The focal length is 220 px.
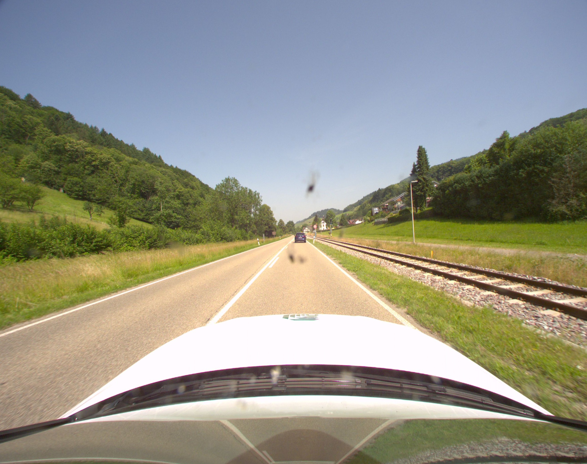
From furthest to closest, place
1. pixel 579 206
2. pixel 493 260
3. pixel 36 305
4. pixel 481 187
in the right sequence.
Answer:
pixel 481 187
pixel 579 206
pixel 493 260
pixel 36 305

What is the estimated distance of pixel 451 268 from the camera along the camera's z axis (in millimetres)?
9610

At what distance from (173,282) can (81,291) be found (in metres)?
2.28

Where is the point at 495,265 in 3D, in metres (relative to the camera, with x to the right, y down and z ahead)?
(8.64, 1.50, 9.60)

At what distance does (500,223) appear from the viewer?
1209 inches

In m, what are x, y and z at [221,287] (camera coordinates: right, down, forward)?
(-2.21, 1.63, 6.37)

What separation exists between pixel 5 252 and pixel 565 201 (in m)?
56.5

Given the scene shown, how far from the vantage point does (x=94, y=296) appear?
18.6 ft

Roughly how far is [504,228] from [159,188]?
216ft

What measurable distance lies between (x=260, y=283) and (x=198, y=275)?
11.2 feet

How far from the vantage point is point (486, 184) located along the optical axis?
35351mm

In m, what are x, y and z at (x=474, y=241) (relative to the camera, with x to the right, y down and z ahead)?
(19.21, 1.14, 23.91)

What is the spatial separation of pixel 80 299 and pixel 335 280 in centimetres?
684

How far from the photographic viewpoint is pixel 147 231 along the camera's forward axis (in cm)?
2917

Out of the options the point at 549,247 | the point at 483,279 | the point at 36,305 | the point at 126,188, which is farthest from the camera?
the point at 126,188

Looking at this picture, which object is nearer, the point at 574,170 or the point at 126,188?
the point at 574,170

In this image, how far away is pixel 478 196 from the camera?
37.6m

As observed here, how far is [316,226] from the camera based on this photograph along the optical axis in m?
38.1

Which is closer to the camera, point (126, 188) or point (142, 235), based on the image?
point (142, 235)

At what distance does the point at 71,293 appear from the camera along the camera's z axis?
6.05 m

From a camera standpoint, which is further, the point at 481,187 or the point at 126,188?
the point at 126,188

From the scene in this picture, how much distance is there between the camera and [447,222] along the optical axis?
41558 millimetres

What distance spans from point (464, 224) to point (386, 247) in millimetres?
24841
